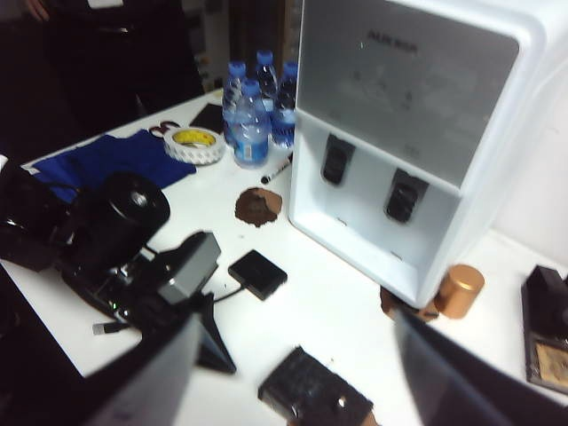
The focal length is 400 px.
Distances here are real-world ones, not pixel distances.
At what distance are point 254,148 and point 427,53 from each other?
0.434 metres

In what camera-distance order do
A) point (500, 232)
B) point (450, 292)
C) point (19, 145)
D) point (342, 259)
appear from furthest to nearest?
point (19, 145), point (500, 232), point (342, 259), point (450, 292)

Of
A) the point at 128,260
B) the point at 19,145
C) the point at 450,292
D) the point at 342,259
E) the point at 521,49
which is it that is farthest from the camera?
the point at 19,145

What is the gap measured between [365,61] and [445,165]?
0.435 feet

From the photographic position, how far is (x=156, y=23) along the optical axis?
1.019 meters

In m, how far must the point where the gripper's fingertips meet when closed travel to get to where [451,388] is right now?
0.046

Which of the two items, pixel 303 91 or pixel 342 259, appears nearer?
pixel 303 91

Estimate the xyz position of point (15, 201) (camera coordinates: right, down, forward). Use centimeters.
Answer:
(-24.8, -1.0, 36.8)

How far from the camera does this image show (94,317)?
0.531 m

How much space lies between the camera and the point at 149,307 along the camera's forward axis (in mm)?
371

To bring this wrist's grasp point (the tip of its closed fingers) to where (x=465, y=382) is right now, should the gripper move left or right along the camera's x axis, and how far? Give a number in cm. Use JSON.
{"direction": "right", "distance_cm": 3.9}

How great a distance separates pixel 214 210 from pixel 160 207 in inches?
12.60

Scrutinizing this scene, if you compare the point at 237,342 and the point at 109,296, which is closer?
the point at 109,296

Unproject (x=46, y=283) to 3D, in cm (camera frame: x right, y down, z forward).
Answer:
(-34.0, 10.0, 56.8)

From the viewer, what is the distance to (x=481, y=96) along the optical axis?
35.3cm

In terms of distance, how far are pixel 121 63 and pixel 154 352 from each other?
109.1 cm

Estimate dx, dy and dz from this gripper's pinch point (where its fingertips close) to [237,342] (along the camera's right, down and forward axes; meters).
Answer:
(-0.056, 0.127, 0.416)

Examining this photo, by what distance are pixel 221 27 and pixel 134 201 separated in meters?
2.012

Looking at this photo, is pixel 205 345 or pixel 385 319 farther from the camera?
pixel 385 319

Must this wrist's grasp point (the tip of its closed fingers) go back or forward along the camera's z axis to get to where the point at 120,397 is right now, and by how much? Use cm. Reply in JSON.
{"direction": "back", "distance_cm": 2.5}

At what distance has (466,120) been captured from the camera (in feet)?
1.221

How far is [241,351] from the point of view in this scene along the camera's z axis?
0.504 meters

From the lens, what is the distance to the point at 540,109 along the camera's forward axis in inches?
17.85

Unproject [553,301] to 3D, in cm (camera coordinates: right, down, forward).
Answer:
(33.7, 11.4, 51.6)

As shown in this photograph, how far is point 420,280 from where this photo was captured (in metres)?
0.559

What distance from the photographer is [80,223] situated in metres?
0.359

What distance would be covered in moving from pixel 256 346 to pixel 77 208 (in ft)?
0.892
